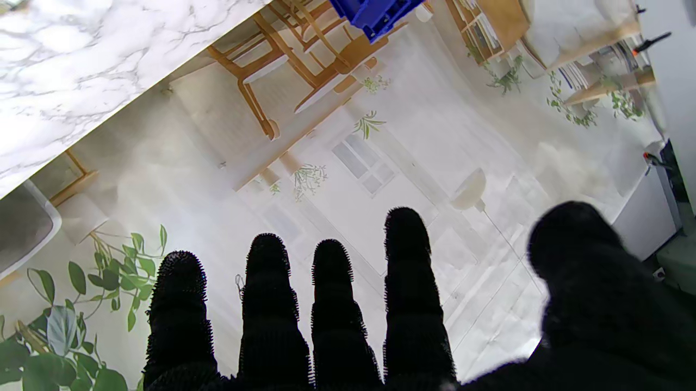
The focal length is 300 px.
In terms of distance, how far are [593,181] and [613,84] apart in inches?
14.49

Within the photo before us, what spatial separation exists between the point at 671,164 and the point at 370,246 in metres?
2.08

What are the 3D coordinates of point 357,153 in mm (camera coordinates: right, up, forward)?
(40, 111, 721)

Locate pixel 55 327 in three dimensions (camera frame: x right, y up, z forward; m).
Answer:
(-0.488, -0.220, 0.499)

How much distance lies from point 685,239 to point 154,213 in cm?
279.5

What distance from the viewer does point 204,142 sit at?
62.7 cm

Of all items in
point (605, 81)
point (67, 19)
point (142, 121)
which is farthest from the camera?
point (605, 81)

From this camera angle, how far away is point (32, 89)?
0.27 meters

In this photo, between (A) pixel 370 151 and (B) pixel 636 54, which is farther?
(B) pixel 636 54

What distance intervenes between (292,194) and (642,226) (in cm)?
208.5

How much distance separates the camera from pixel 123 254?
0.51 metres

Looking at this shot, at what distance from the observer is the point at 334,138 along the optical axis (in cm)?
71.6

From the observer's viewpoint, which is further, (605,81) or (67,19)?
(605,81)

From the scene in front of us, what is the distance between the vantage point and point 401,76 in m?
0.78

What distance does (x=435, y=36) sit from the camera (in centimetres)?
84.0

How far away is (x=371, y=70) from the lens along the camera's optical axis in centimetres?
75.9

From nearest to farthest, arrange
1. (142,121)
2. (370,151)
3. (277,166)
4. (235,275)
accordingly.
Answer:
(142,121)
(235,275)
(277,166)
(370,151)

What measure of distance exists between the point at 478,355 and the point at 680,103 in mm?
1810

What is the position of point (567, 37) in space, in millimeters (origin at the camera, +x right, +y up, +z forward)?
(751, 537, 969)

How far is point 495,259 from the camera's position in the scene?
77.1 cm

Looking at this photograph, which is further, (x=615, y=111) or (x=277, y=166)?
(x=615, y=111)

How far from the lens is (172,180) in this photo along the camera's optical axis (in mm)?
578

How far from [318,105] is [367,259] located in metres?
0.39
